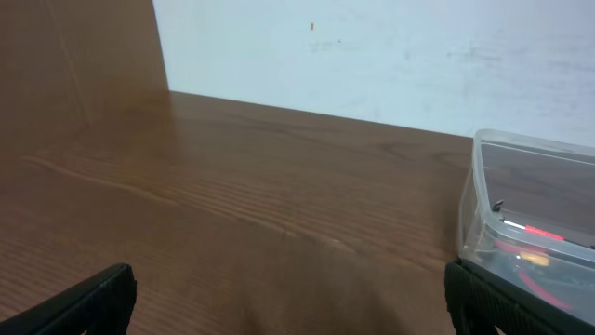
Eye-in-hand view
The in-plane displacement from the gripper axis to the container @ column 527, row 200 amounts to 0.281 metres right and 0.125 metres down.
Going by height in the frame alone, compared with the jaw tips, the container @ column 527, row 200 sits higher.
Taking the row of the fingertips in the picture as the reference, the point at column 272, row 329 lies below it.
